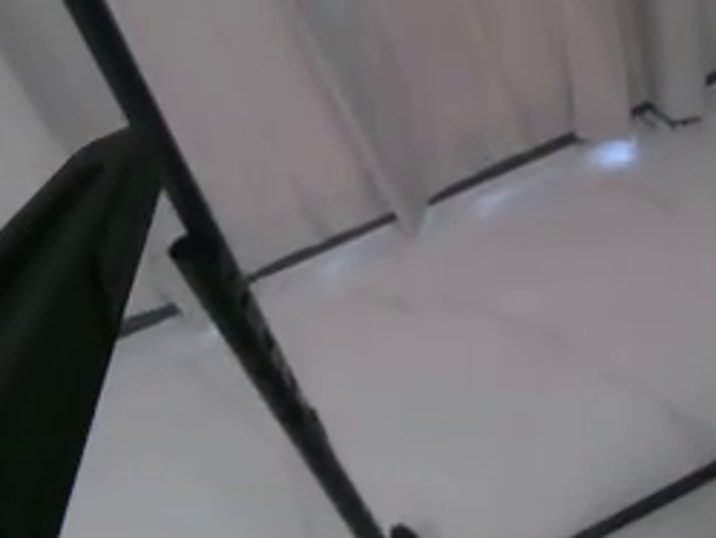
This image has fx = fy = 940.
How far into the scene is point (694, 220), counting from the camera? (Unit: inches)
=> about 59.8 inches
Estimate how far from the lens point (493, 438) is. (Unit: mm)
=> about 1363 millimeters
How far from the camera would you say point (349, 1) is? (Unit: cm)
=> about 144.8 centimeters
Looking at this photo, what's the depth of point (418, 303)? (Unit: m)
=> about 1.586 meters
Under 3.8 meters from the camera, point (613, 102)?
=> yep
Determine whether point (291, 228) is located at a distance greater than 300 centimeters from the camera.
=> nope
